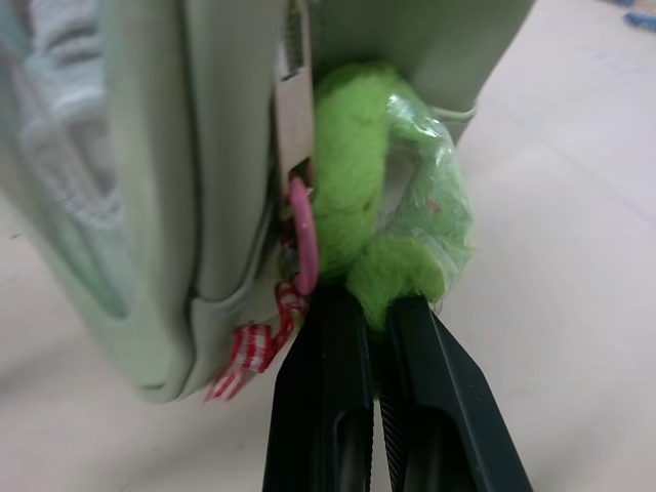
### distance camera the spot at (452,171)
Somewhere near 3.7 inches.

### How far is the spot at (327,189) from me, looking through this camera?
It's roughly 3.0 inches from the lens.

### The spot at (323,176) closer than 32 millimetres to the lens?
No

